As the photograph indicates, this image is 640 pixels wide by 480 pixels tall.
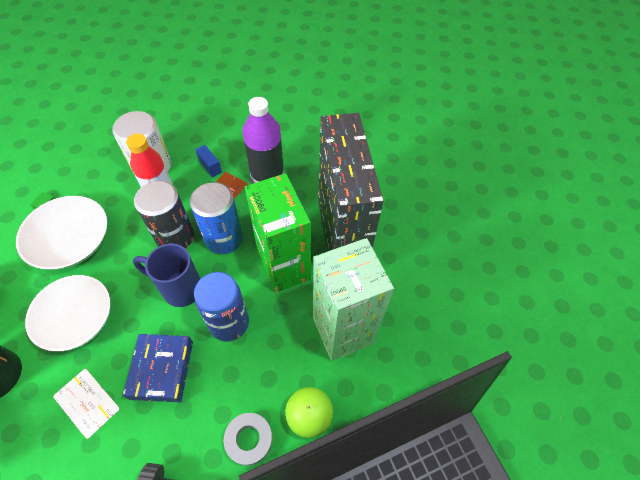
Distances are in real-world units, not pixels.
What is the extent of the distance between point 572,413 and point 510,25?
0.931 m

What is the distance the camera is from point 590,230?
814mm

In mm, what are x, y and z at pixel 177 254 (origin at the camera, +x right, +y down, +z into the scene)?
(-222, 23, 702)

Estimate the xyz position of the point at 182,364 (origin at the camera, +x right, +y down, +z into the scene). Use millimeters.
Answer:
(-198, 179, 648)

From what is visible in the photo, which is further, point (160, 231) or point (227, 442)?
point (160, 231)

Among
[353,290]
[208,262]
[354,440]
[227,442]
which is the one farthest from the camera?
[208,262]

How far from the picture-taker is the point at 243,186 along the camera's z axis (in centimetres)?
85.1

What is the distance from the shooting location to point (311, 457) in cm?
45.4

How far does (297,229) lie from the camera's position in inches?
23.79

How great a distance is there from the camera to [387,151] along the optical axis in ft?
2.967

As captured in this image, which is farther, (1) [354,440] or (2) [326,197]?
(2) [326,197]

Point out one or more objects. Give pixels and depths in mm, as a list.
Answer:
- box [347,182]: 587 mm
- block [208,161]: 841 mm

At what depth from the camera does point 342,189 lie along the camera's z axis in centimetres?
58.1

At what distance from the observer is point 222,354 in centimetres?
68.5

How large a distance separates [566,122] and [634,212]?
0.239m

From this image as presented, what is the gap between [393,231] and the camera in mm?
806

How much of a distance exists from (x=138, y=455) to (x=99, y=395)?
0.106 meters

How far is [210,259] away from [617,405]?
665 mm
